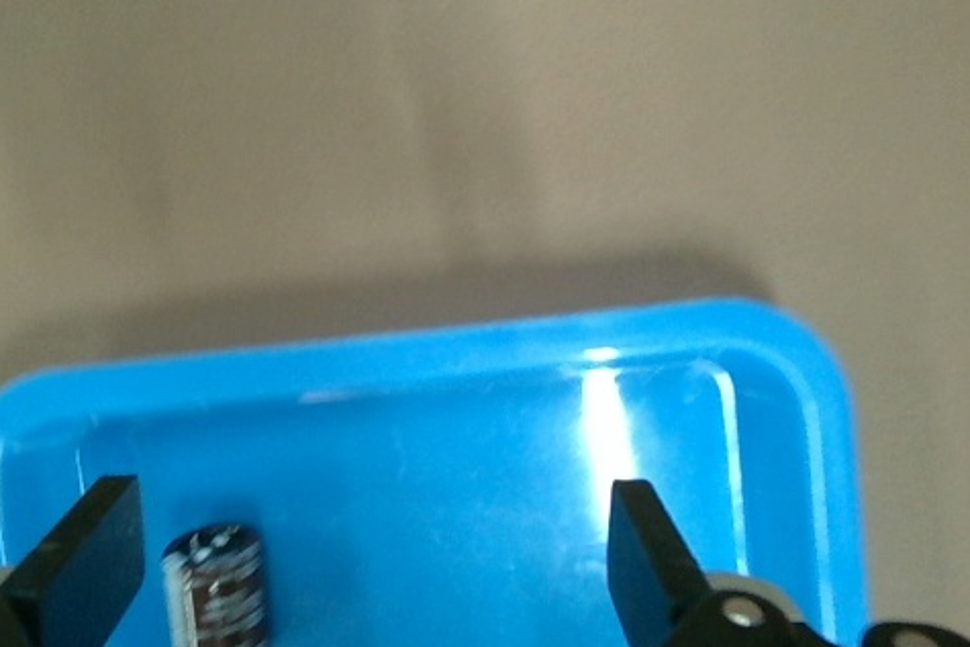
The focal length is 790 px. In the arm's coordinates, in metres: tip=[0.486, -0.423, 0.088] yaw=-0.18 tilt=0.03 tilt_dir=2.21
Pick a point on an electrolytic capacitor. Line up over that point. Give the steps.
Electrolytic capacitor: at (211, 562)
Where the gripper would land: (400, 397)
Error right in the image ≈ -0.055 m
Error up in the image ≈ -0.042 m
Image right, in the arm's axes = (cos(yaw), sin(yaw)) = (cos(-0.18), sin(-0.18)) = (0.984, -0.179)
Image up, in the arm's axes = (-sin(yaw), cos(yaw)) = (0.179, 0.984)
Move = error right * image right + error up * image up = -0.055 * (0.984, -0.179) + (-0.042) * (0.179, 0.984) = (-0.062, -0.031) m
New position = tip + move = (0.486, -0.423) + (-0.062, -0.031) = (0.424, -0.454) m
Length of the move = sqrt((-0.062)^2 + (-0.031)^2) = 0.069 m
Lined up to begin with (within 0.02 m)? 0.069 >= 0.02, so no
